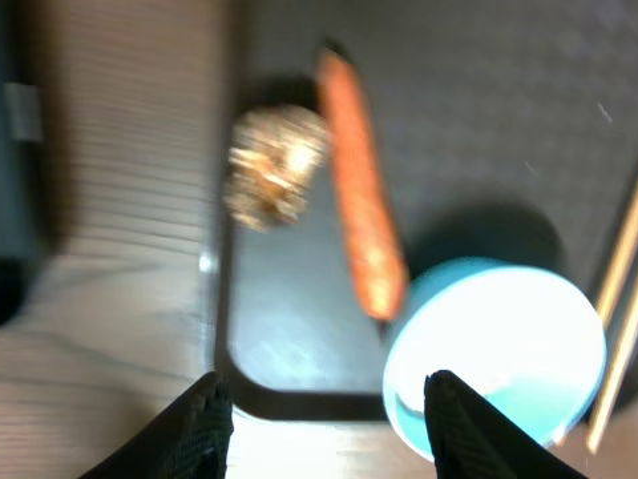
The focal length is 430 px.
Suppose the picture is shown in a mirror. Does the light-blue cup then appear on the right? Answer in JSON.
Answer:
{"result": "no"}
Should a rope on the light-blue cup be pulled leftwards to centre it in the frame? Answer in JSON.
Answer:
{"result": "yes"}
